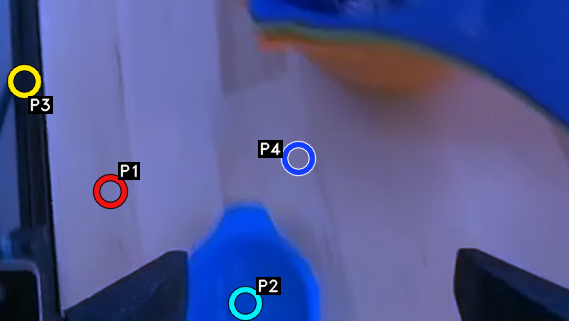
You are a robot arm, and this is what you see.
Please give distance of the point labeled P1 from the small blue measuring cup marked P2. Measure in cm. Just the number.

9.1

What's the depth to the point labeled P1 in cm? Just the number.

23.1

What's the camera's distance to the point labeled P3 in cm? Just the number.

26.7

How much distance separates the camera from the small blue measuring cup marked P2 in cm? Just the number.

18.0

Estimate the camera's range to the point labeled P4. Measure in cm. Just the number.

19.5

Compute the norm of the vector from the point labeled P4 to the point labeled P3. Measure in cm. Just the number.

16.6

